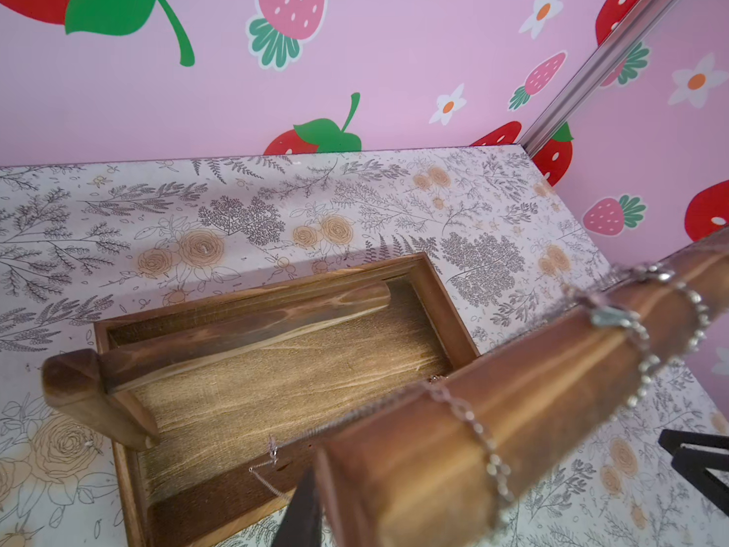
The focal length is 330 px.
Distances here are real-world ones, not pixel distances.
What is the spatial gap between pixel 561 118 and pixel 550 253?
0.943 ft

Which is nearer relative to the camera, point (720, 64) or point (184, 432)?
point (184, 432)

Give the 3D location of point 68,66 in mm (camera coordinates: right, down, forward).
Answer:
(-236, -154, 260)

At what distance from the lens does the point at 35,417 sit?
205 mm

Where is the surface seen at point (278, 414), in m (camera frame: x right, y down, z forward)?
(-0.070, 0.107, 0.258)

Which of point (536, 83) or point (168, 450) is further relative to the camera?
point (536, 83)

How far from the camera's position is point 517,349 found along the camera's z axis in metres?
0.054

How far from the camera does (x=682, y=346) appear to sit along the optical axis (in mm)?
71

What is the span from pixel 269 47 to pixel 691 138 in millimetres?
606

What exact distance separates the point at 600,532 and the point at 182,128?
55.9 cm

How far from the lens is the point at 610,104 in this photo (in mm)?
589

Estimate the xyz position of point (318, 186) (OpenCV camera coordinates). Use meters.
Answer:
(-0.057, -0.096, 0.399)

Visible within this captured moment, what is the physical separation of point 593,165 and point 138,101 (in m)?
0.700

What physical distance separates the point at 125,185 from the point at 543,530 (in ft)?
1.612

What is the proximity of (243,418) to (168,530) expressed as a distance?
0.076m

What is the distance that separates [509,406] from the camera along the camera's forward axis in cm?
4.4

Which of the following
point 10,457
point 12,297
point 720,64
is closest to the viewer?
point 10,457

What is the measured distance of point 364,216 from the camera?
403mm

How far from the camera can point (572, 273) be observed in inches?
19.83

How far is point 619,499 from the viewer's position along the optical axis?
0.341 metres

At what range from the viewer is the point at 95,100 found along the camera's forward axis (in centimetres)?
28.6

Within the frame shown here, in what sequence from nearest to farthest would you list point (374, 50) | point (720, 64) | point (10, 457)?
point (10, 457) < point (374, 50) < point (720, 64)

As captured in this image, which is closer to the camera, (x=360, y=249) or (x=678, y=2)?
(x=360, y=249)
